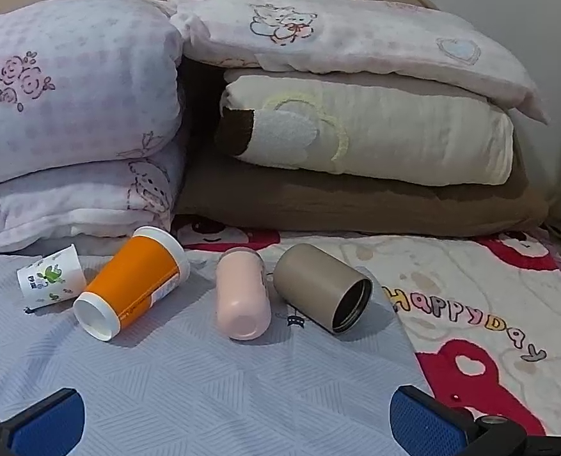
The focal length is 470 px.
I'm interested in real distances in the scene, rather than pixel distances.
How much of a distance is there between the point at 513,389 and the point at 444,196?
34.9cm

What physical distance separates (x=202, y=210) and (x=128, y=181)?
0.133 meters

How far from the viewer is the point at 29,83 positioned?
1.684 ft

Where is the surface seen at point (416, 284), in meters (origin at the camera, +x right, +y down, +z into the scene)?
(0.202, 0.080, 0.682)

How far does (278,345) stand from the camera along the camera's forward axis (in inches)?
20.58

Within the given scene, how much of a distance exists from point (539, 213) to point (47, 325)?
2.624 feet

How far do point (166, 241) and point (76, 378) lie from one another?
194 millimetres

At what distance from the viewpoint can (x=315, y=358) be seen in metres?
0.510

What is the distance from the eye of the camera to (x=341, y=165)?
0.720 meters

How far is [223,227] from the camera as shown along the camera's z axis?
78.5 cm

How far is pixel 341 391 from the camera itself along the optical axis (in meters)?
0.470

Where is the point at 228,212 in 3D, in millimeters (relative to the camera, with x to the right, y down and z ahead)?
(-80, -24, 735)

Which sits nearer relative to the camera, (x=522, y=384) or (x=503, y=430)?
(x=503, y=430)

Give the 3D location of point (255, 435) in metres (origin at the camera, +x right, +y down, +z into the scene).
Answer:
(-0.021, 0.191, 0.412)

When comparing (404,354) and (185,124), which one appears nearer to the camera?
(404,354)

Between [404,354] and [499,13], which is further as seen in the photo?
[499,13]

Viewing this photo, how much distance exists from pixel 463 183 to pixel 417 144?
0.123m

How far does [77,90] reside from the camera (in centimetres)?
52.9

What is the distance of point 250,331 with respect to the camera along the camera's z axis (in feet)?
1.665

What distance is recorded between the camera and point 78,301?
0.480 m

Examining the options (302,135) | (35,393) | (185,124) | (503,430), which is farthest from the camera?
(185,124)

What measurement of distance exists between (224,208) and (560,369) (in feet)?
1.794

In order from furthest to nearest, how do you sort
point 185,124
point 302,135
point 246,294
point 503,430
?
1. point 185,124
2. point 302,135
3. point 246,294
4. point 503,430
